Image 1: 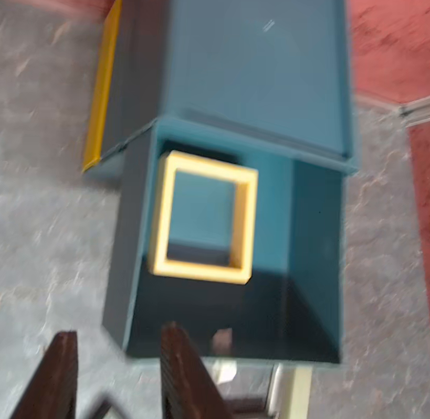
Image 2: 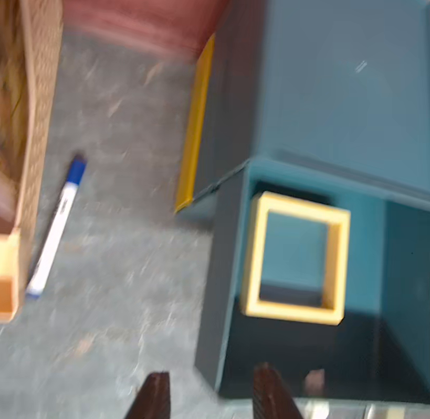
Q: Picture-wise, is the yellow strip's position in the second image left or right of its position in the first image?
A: right
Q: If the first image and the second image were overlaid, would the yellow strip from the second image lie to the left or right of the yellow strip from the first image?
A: right
